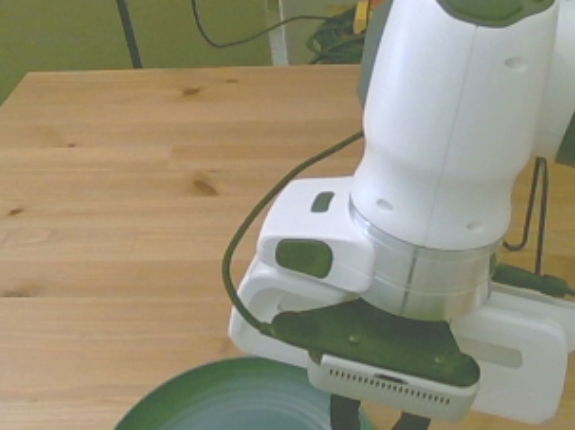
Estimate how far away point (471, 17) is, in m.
0.321
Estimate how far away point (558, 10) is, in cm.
35.3
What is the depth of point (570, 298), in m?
0.403
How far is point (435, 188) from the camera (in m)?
0.352
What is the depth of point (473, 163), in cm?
34.2
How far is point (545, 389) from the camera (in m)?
0.415
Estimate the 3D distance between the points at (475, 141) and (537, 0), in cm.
6.9
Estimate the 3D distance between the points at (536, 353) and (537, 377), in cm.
1.7
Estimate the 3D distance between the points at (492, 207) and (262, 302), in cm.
15.2
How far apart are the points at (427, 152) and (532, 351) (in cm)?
14.4
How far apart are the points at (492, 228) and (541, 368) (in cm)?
9.9
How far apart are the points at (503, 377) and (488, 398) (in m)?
0.018
